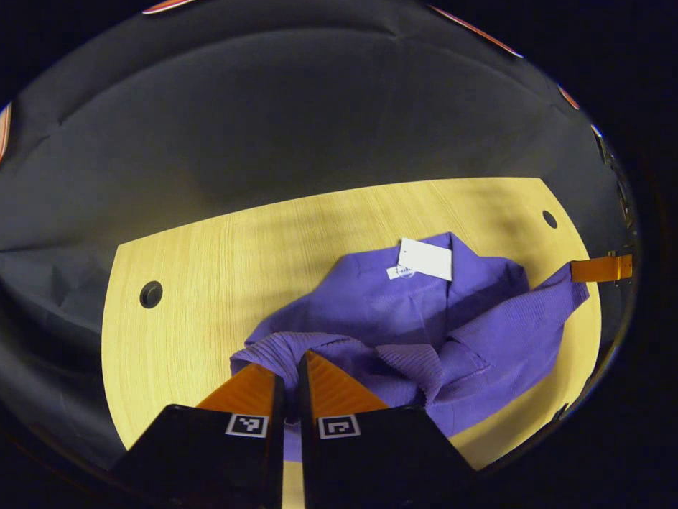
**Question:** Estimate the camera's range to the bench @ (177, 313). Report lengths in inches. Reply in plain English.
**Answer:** 11.4 inches, roughly.

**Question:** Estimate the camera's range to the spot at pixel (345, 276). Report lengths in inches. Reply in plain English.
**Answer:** 12.8 inches, roughly.

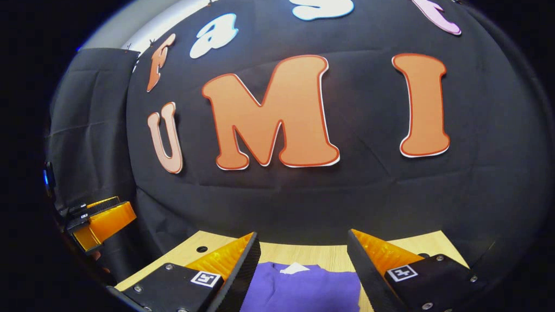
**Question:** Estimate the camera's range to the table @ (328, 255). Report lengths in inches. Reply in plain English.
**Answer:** 20.1 inches, roughly.

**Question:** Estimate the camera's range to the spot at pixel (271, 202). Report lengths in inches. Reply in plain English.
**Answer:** 20.7 inches, roughly.

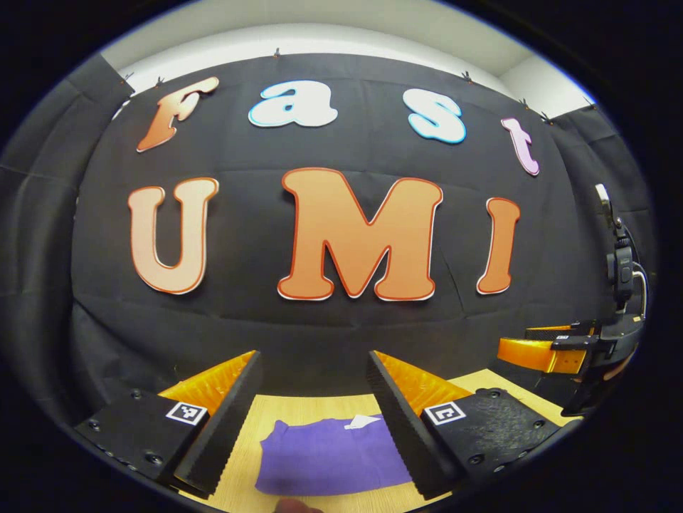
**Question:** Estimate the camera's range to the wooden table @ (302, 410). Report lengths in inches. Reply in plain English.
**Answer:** 20.8 inches, roughly.

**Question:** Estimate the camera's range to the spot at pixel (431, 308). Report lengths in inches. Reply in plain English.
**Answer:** 21.4 inches, roughly.

